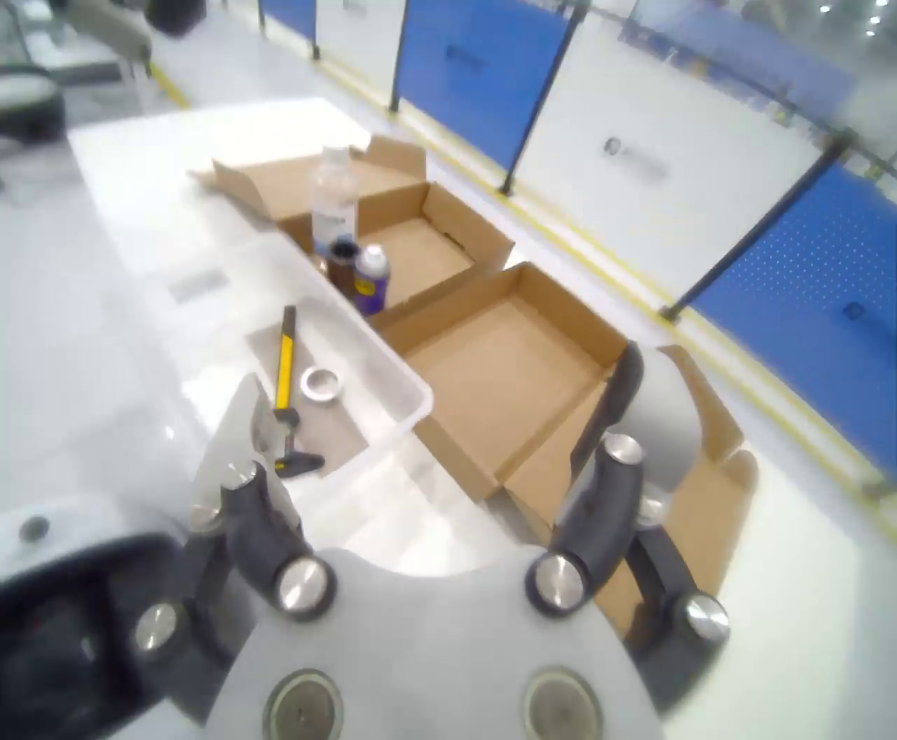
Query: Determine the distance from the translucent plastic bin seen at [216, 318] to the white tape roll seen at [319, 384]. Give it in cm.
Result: 17.0 cm.
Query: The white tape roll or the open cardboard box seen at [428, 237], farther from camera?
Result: The open cardboard box.
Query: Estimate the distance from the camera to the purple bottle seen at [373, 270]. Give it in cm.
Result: 40.8 cm.
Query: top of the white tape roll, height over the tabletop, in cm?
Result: 2.0 cm.
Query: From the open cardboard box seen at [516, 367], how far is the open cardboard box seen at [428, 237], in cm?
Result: 30.6 cm.
